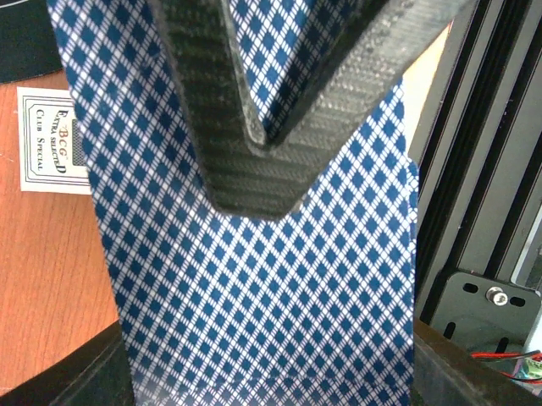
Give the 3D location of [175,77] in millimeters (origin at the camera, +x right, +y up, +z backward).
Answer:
(-14, 19, -50)

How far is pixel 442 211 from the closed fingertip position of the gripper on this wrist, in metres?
0.191

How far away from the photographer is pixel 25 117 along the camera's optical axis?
0.668ft

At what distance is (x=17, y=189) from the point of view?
0.754ft

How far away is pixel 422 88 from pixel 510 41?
0.224 ft

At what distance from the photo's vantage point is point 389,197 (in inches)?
2.50

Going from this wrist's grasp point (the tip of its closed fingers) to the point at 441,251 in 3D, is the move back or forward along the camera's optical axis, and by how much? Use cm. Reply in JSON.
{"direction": "forward", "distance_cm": 14.1}

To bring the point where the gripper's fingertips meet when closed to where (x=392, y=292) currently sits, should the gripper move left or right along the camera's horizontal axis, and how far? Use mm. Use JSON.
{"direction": "right", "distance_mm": 25}

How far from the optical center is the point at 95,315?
241 mm

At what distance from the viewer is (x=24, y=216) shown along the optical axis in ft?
0.762

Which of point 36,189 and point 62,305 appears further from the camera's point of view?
point 62,305

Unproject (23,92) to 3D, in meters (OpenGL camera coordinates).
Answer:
(-0.150, 0.069, -0.201)

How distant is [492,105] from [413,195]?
210mm

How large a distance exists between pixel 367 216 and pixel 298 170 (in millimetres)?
17

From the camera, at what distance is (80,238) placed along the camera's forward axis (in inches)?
9.21

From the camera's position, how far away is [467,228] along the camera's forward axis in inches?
9.16

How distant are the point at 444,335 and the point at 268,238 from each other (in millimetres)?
231

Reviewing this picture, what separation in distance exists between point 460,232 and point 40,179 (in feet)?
0.938

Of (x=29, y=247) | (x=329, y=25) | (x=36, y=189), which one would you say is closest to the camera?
(x=329, y=25)

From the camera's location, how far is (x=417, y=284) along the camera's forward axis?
24.4 cm

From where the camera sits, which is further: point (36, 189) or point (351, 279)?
point (36, 189)

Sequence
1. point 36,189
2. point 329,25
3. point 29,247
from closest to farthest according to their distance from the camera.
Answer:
point 329,25 → point 36,189 → point 29,247

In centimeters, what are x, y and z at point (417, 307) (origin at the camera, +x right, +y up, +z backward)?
(10.9, -7.5, -24.0)

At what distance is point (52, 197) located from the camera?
0.756ft

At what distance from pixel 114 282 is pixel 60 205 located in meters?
0.201

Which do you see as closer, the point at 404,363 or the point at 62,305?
the point at 404,363

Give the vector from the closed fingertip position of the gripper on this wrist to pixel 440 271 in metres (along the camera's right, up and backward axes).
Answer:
(0.125, -0.014, -0.143)
